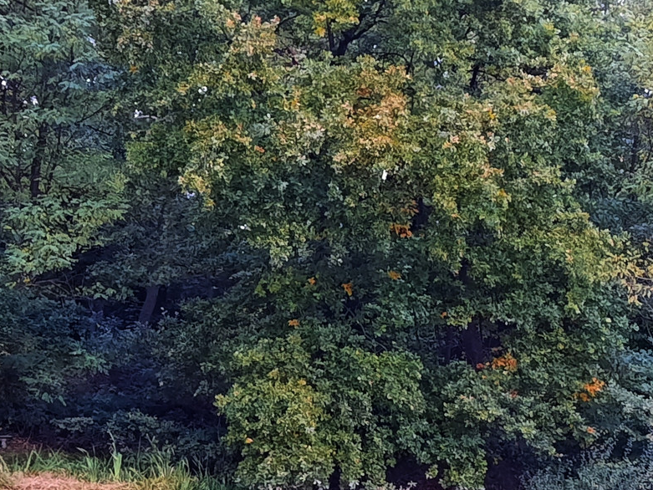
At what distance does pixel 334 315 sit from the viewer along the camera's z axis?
68.9ft

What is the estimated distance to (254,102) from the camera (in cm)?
1884

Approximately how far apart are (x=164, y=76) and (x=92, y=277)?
636 centimetres

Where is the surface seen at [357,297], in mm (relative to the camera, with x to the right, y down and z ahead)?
(556, 936, 21729)

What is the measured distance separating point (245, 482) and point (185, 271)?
193 inches

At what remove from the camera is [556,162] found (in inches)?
823

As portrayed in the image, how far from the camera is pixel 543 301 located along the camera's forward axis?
21276mm

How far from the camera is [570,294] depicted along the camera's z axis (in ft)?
69.0

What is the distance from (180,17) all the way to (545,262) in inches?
291

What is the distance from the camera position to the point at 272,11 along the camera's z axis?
20.3 metres

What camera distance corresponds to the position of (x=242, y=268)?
22434 mm

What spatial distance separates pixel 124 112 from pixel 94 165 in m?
3.91

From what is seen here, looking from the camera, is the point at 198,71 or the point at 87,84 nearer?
the point at 198,71

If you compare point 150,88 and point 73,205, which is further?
point 73,205

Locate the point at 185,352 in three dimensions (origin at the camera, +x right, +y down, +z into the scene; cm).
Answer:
(-250, 192, 2183)

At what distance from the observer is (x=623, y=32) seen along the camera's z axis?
23.8 meters

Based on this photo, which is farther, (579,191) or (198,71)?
(579,191)

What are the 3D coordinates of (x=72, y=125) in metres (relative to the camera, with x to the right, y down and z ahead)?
(-5.09, -2.37, 25.04)

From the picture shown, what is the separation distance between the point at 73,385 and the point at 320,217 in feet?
23.6

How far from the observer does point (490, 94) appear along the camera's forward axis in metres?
19.7

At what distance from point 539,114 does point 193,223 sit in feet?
20.5
